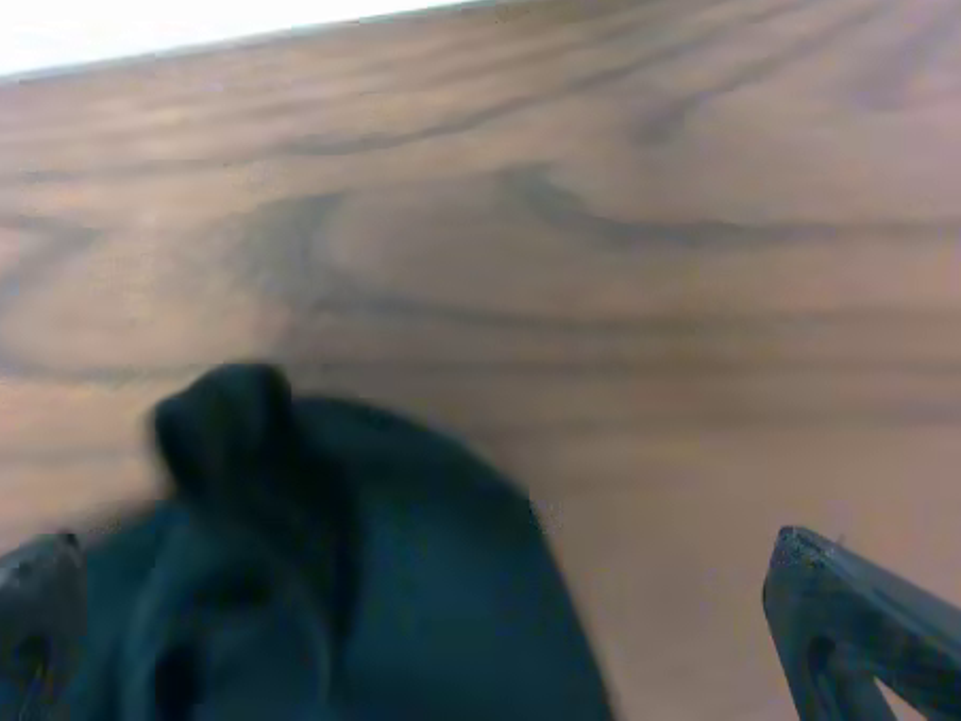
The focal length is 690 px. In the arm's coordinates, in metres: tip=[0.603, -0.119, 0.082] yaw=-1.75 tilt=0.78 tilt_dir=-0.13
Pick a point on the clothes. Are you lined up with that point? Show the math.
Clothes: at (322, 573)
Spot straight below the gripper: (434, 586)
Offset right in the image ≈ -0.029 m
Offset up in the image ≈ 0.003 m
Image right, in the arm's axes = (cos(yaw), sin(yaw)) = (cos(-1.75), sin(-1.75)) = (-0.178, -0.984)
Image up, in the arm's axes = (-sin(yaw), cos(yaw)) = (0.984, -0.178)
Move = offset right × image right + offset up × image up = -0.029 × (-0.178, -0.984) + 0.003 × (0.984, -0.178) = (0.008, 0.028) m
Goal = tip + move = (0.603, -0.119) + (0.008, 0.028) = (0.611, -0.091) m
Distance to move = √(0.008² + 0.028²) = 0.029 m
Lined up (within 0.02 m)? 0.029 ≥ 0.02, so no
